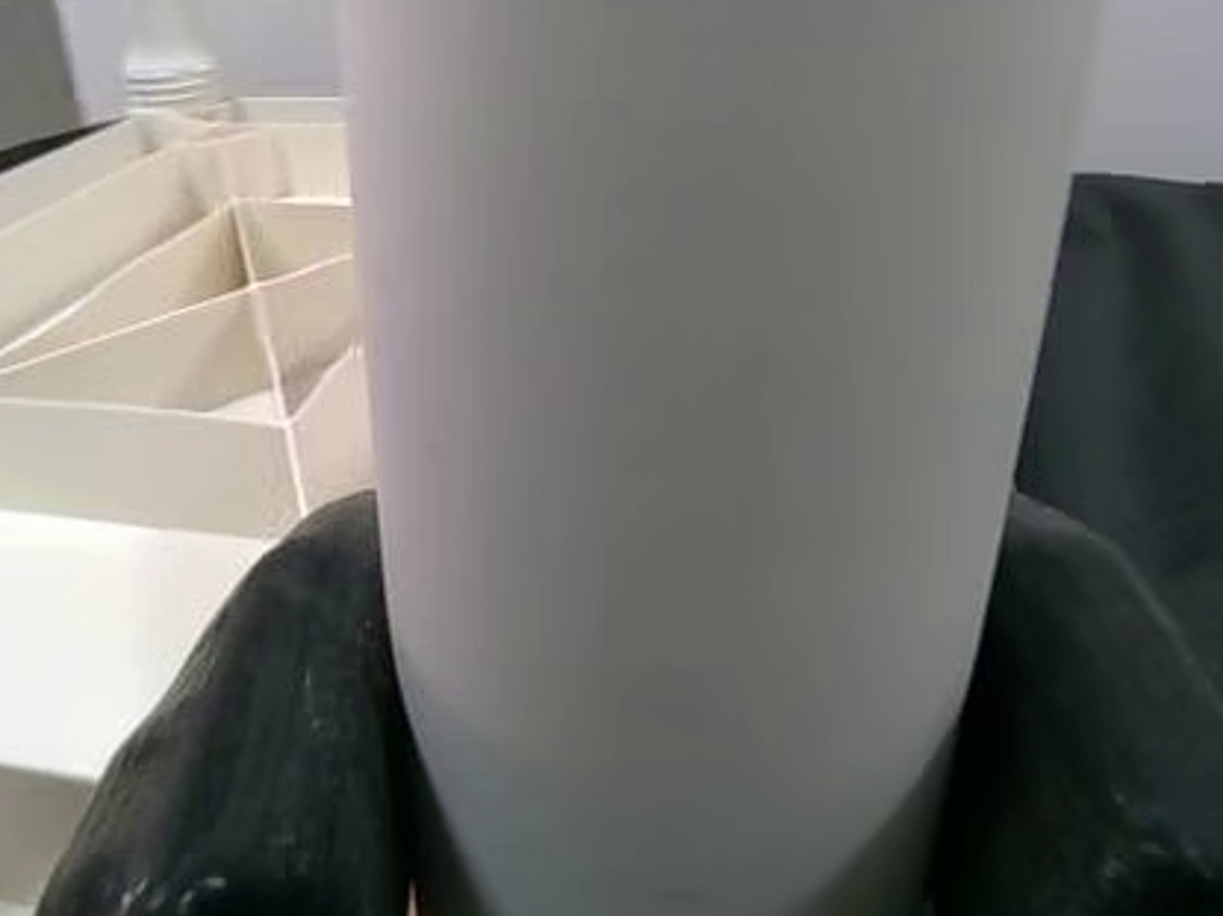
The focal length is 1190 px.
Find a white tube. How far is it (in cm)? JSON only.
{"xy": [726, 4], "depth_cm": 5.0}
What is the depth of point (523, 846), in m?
0.065
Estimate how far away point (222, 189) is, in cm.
52.3
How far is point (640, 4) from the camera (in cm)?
5.0
